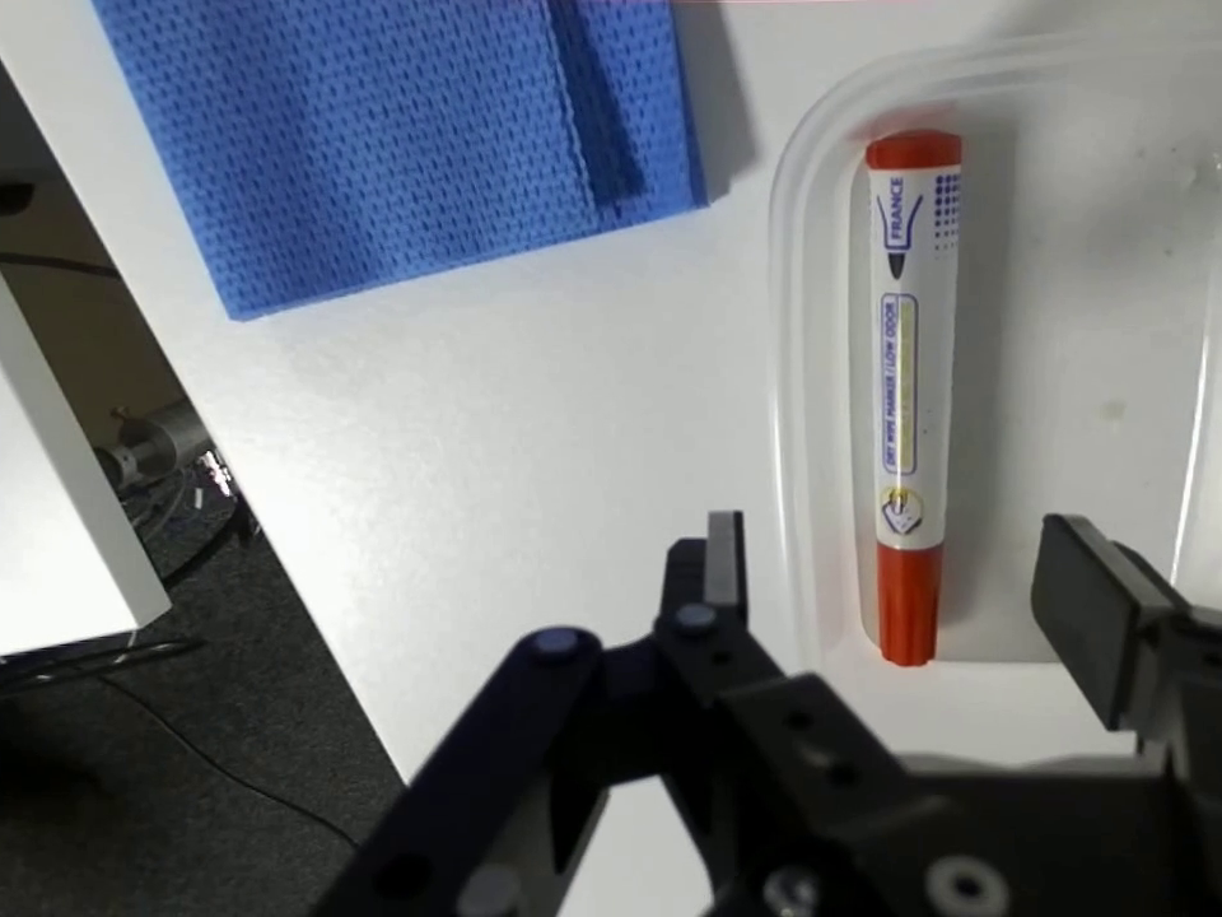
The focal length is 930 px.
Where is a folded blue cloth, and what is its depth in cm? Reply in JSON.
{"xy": [404, 139], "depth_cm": 22.4}
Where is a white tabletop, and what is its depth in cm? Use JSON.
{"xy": [555, 422], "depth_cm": 25.6}
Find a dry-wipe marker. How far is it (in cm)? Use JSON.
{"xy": [913, 368], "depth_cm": 21.7}
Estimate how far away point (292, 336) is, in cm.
25.6
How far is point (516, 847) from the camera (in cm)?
8.9
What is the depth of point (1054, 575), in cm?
16.3
